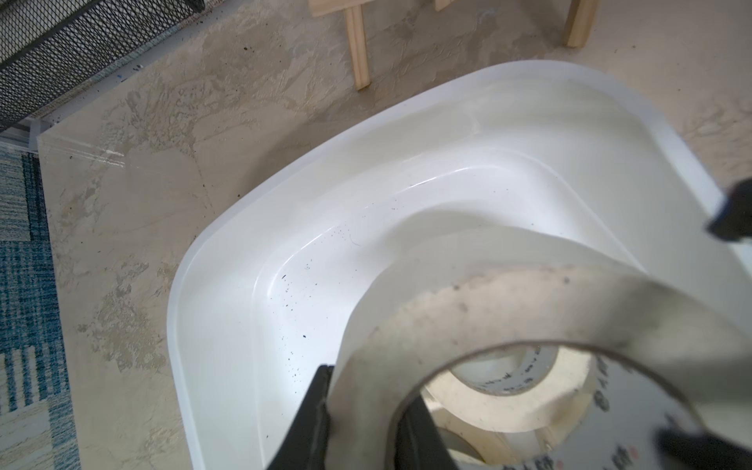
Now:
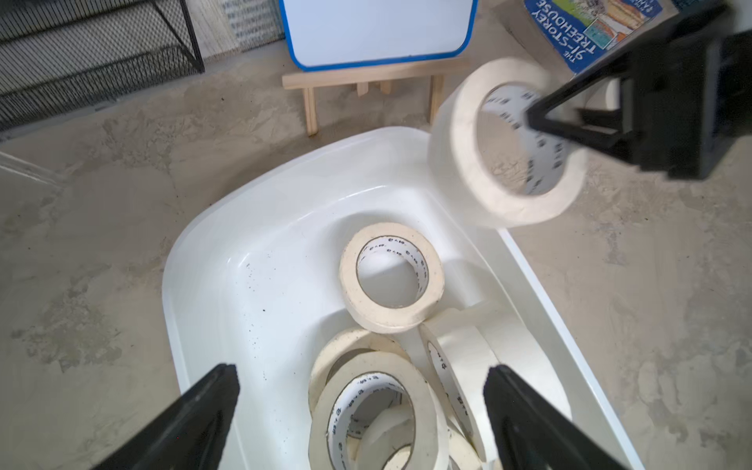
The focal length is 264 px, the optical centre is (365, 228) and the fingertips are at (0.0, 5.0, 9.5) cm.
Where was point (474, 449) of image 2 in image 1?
out of view
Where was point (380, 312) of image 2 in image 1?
[469, 401]
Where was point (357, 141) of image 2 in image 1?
[430, 101]
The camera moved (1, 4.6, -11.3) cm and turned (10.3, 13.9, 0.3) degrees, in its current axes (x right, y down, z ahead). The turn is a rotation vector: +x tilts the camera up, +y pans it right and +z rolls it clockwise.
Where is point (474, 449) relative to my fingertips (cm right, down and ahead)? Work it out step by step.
Match in image 1: out of view, so can't triangulate
Depth by eye ≈ 22.9 cm
Right of the camera ≈ 9.5 cm
Down from the camera ≈ 18.0 cm
From the fingertips = (right, down, depth) − fingertips = (9.5, 18.0, 22.9) − (0.0, 5.0, 9.5) = (9.5, 13.0, 13.4) cm
If I closed now, would that point be between the fingertips? no
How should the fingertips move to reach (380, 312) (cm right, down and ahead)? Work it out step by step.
Match in image 1: (469, 401)
Lens distortion: small
Corrected for the turn = (469, 401) rotated by (-10.3, -13.9, -0.3) degrees = (411, 462)
Parallax in y = 462 − 312 = 150 px
Pixels from centre = 462 − 228 = 234 px
Depth = (focal length × move down − pixels from centre × move ahead) / parallax = (264 × 4.6 − 234 × (-11.3)) / 150 = (1214.4 − (-2644.2)) / 150 = 3858.6 / 150 = 25.7 cm
Right of the camera ≈ 1.5 cm
Down from the camera ≈ 7.7 cm
From the fingertips = (right, down, depth) − fingertips = (1.5, 7.7, 25.7) − (0.0, 5.0, 9.5) = (1.5, 2.7, 16.2) cm
If I closed now, would that point be between the fingertips? no
